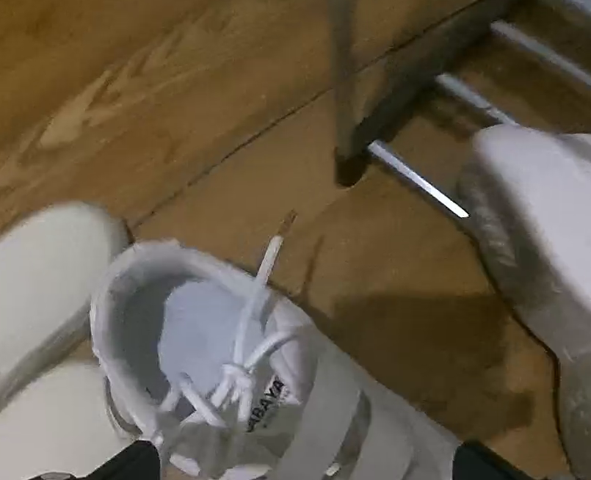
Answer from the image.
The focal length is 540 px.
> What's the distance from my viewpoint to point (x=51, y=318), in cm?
30.3 cm
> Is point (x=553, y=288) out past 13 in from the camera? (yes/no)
no
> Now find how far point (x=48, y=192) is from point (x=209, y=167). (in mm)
122 mm
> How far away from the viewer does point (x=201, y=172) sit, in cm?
36.8 cm
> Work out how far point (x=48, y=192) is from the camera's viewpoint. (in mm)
373 mm
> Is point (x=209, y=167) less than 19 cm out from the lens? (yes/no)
no
